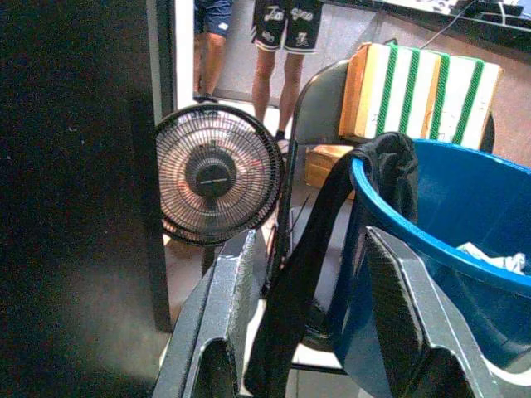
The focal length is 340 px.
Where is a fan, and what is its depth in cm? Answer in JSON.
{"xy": [220, 159], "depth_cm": 71.7}
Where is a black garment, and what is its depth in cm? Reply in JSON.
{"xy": [390, 157], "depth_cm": 43.6}
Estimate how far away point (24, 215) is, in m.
0.280
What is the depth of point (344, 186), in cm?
41.3
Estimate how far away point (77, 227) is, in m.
0.363
